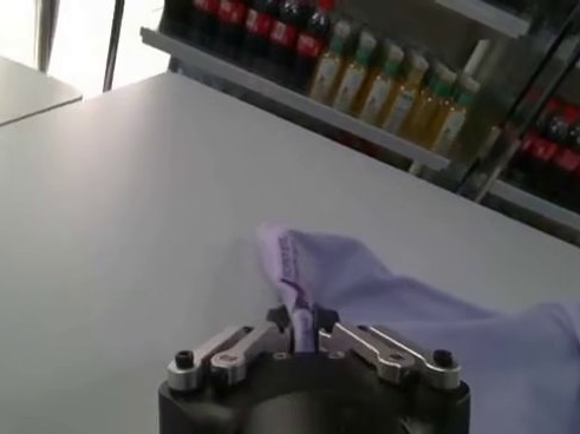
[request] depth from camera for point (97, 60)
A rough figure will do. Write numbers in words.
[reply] one hundred sixty-seven centimetres
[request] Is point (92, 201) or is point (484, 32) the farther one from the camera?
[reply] point (484, 32)
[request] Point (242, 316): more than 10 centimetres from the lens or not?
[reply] yes
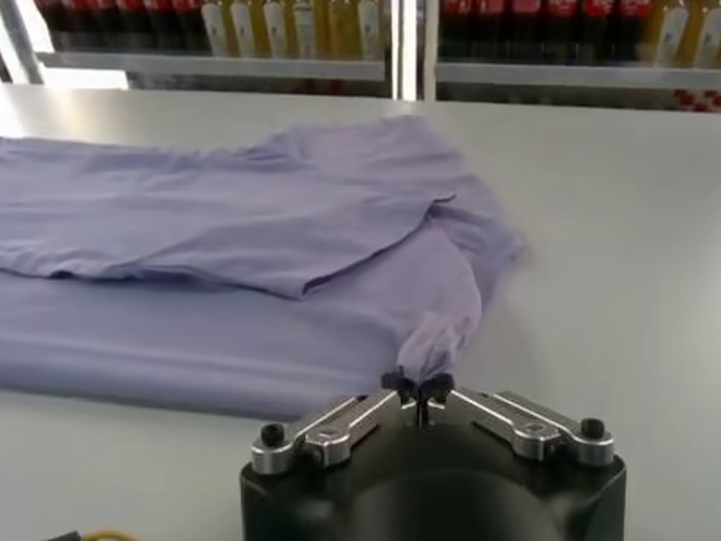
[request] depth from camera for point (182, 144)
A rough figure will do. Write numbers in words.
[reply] fifty-one centimetres
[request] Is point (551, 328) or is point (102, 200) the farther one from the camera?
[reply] point (102, 200)
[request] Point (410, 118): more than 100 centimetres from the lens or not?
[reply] no
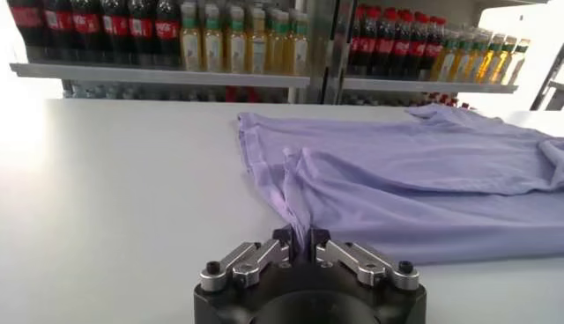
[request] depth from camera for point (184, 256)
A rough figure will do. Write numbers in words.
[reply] twenty-one centimetres
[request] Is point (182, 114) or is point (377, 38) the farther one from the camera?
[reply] point (377, 38)
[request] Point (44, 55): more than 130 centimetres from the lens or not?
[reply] no
